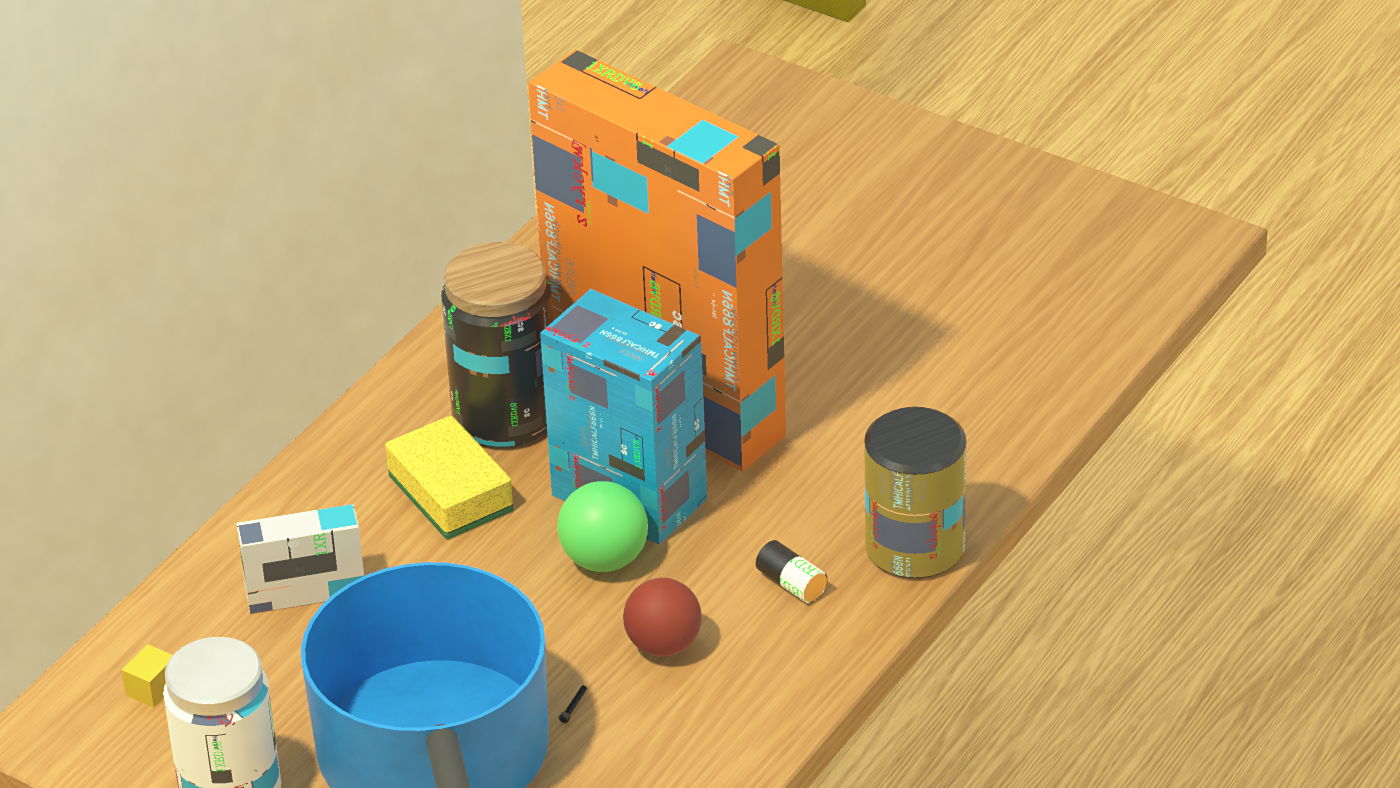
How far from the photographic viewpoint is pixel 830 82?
3623 mm

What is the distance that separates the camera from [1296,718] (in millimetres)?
4349

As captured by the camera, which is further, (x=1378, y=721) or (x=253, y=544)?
(x=1378, y=721)

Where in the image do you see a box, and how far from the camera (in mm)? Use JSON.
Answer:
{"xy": [668, 232], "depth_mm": 3146}

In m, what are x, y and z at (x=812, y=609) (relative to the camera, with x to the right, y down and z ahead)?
(0.082, 0.157, 3.125)

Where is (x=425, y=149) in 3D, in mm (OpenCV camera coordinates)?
(-241, -215, 3755)

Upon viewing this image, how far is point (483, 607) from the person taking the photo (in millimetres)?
3046

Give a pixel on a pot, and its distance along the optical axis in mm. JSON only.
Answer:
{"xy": [427, 681], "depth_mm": 3073}

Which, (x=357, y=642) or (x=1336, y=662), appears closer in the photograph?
(x=357, y=642)

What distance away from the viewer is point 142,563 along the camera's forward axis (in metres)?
3.587

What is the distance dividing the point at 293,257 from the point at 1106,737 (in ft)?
3.727

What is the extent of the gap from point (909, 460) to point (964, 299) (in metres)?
0.342

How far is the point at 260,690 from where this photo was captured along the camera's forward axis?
2.926m

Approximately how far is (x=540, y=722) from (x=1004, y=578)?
1599 millimetres

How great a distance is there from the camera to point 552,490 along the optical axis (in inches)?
126.95

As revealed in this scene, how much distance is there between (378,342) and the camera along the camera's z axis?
379.8 centimetres

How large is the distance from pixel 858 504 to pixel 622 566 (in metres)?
0.194

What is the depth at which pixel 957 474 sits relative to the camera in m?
3.095

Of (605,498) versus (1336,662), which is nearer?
(605,498)
